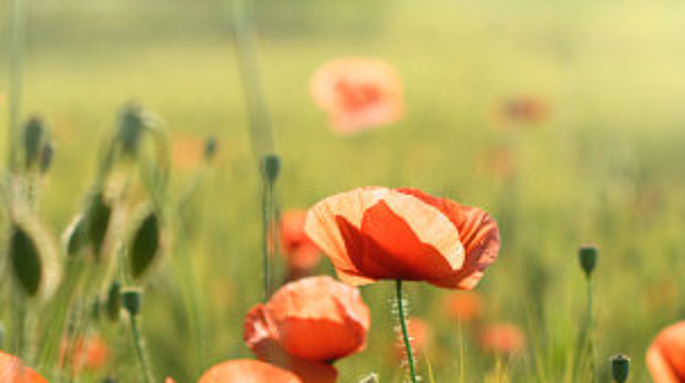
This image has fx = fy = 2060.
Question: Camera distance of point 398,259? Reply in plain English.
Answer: From where the picture was taken, point 398,259 is about 79.5 centimetres away.

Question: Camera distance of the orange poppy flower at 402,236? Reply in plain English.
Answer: From where the picture was taken, the orange poppy flower at 402,236 is about 78.4 centimetres away.

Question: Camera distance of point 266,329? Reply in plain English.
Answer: From where the picture was taken, point 266,329 is about 78.8 centimetres away.

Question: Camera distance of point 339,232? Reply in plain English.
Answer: From where the picture was taken, point 339,232 is about 80.5 centimetres away.

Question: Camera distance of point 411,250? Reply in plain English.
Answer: From where the picture was taken, point 411,250 is about 78.7 centimetres away.

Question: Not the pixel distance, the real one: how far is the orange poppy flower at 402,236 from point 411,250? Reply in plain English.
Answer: A straight line from the orange poppy flower at 402,236 to point 411,250 would be 0.7 centimetres long.

